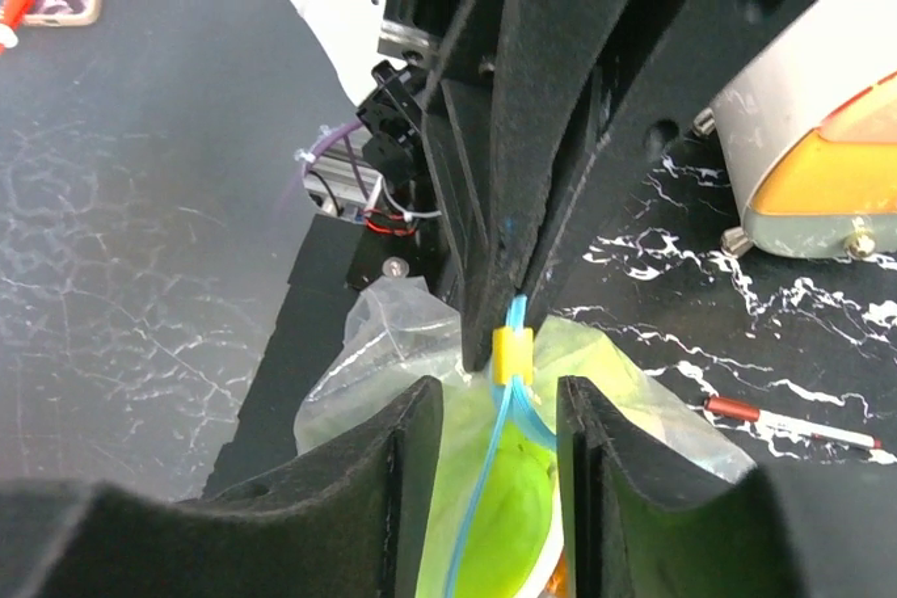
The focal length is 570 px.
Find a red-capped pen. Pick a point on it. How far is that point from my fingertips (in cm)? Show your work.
Where the fingertips would meet: at (497, 386), depth ≈ 14.9 cm
Red-capped pen: at (727, 407), depth ≈ 43.4 cm
Forward = object depth - fingertip depth = 43.4 - 14.9 = 28.5 cm
Right of the fingertips ≈ 16.0 cm
Down from the fingertips ≈ 4.9 cm
Total distance = √(forward² + right² + down²) = √(28.5² + 16.0² + 4.9²) = 33.0 cm
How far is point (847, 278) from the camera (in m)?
0.498
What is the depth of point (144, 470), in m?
0.376
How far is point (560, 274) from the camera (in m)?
0.146
